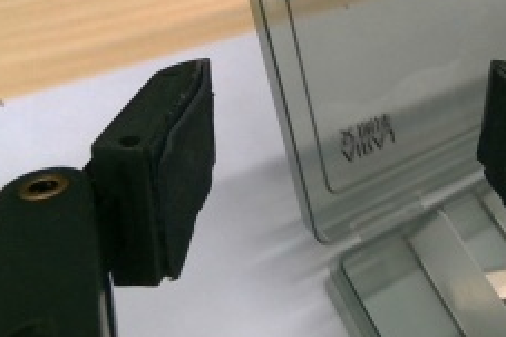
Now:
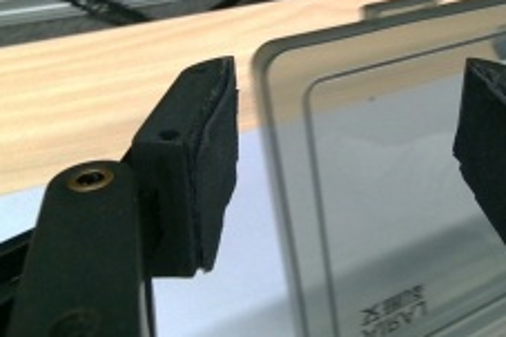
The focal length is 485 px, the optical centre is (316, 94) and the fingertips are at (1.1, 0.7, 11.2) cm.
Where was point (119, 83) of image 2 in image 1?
[121, 9]
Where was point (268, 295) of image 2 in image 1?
[268, 156]
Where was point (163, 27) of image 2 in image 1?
out of view
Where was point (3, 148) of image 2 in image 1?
[23, 65]
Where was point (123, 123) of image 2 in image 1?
[131, 40]
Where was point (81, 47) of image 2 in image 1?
out of view
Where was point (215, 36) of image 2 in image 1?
out of view
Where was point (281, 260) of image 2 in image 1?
[281, 132]
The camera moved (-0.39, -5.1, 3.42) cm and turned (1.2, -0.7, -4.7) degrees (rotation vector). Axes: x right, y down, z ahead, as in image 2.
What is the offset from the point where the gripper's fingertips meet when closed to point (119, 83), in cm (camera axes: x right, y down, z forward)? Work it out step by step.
In image 1: (121, 9)
Lens distortion: small
With the camera's turn undone = (121, 9) rotated by (-1.2, 0.7, 4.7) degrees = (136, 5)
Shift in y = 5 − 83 = -78 px
Pixels from centre = 5 − 94 = -89 px
Depth = (focal length × move down − pixels from centre × move ahead) ÷ shift = (485 × (-5.1) − (-89) × 3.42) ÷ (-78) = (-2473.5 − (-304.38)) ÷ (-78) = -2169.12 ÷ (-78) = 27.8 cm
Right of the camera = (x − centre x) × depth ÷ focal length = (119 − 316) × 27.8 ÷ 485 = -11.3 cm
Down from the camera = (y − centre y) × depth ÷ focal length = (83 − 94) × 27.8 ÷ 485 = -0.6 cm
From the fingertips = (right, down, depth) − fingertips = (-11.3, -0.6, 27.8) − (1.1, 0.7, 11.2) = (-12.4, -1.3, 16.6) cm
If I closed now, would that point be between the fingertips? no
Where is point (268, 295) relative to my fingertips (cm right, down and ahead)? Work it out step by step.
In image 1: (268, 156)
Lens distortion: small
With the camera's turn undone = (268, 156) rotated by (-1.2, 0.7, 4.7) degrees = (269, 162)
Shift in y = 162 − 295 = -133 px
Pixels from centre = 162 − 94 = 68 px
Depth = (focal length × move down − pixels from centre × move ahead) ÷ shift = (485 × (-5.1) − 68 × 3.42) ÷ (-133) = (-2473.5 − 232.56) ÷ (-133) = -2706.06 ÷ (-133) = 20.3 cm
Right of the camera = (x − centre x) × depth ÷ focal length = (268 − 316) × 20.3 ÷ 485 = -2.0 cm
Down from the camera = (y − centre y) × depth ÷ focal length = (295 − 94) × 20.3 ÷ 485 = 8.4 cm
From the fingertips = (right, down, depth) − fingertips = (-2.0, 8.4, 20.3) − (1.1, 0.7, 11.2) = (-3.1, 7.7, 9.1) cm
If I closed now, would that point be between the fingertips? no
